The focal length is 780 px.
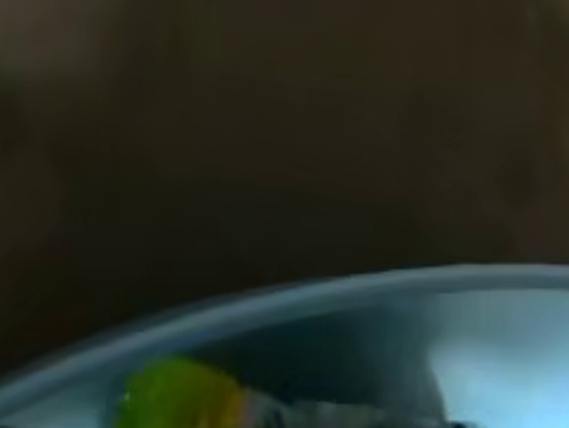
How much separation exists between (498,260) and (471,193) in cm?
1.2

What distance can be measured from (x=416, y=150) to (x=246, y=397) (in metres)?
0.05

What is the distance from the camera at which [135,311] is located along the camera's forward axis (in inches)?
4.43

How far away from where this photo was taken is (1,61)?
0.333 ft

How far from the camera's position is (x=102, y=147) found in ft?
0.35

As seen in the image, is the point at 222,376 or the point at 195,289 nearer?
the point at 222,376

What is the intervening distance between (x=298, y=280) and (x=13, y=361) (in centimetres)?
4.3

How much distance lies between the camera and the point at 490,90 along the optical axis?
0.12 metres

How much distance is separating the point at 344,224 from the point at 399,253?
11 millimetres

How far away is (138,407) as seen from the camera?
8.7 centimetres

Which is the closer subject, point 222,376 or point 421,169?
point 222,376

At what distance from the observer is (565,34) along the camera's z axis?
12.8 centimetres

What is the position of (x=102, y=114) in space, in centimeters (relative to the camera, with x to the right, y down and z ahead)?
(-2.6, -1.4, 10.7)

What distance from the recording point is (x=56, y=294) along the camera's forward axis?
0.356 feet

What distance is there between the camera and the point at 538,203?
131 mm

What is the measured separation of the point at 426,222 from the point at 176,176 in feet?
0.13

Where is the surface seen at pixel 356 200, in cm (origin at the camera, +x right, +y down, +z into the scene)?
(1.1, -0.2, 12.1)

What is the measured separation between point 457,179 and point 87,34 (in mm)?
61

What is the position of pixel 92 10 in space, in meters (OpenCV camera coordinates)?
(-0.026, -0.028, 0.104)

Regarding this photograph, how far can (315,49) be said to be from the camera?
0.378 ft
